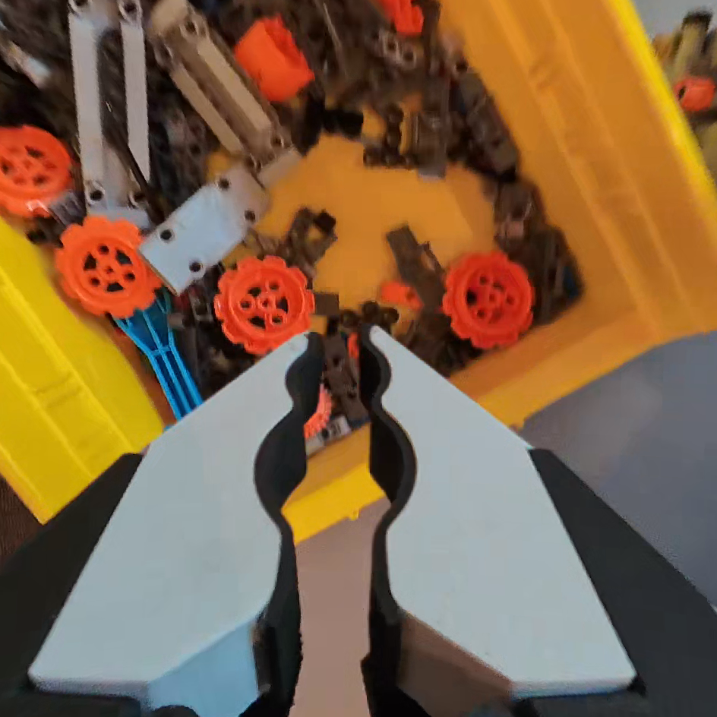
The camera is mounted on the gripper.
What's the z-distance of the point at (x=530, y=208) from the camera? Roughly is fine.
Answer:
Seen from the camera, the point at (x=530, y=208) lies at a depth of 0.26 meters.
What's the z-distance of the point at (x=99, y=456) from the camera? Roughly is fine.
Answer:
Seen from the camera, the point at (x=99, y=456) lies at a depth of 0.22 meters.
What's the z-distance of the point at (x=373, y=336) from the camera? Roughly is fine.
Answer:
Seen from the camera, the point at (x=373, y=336) lies at a depth of 0.13 meters.
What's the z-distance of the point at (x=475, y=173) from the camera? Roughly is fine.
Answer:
Seen from the camera, the point at (x=475, y=173) lies at a depth of 0.26 meters.
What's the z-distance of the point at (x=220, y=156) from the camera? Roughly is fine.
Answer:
Seen from the camera, the point at (x=220, y=156) lies at a depth of 0.26 meters.
